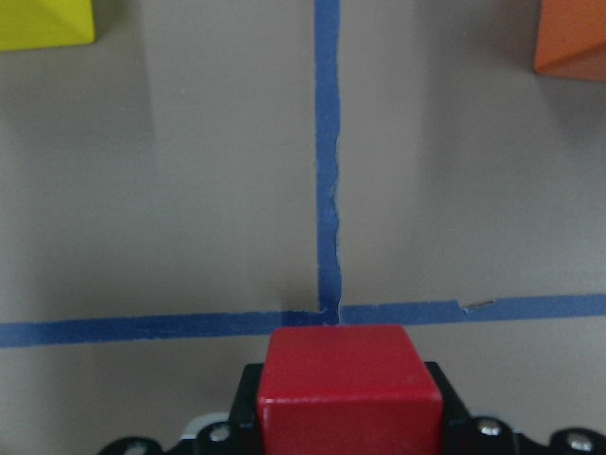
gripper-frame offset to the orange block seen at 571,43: Right 3.1 inches, up 4.8 inches and forward 0.2 inches.
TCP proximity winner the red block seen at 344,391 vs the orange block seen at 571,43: The red block.
